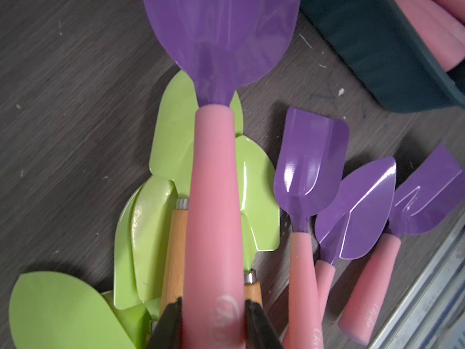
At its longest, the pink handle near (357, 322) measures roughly 4.0 inches.
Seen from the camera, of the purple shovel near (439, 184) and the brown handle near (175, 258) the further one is the purple shovel.
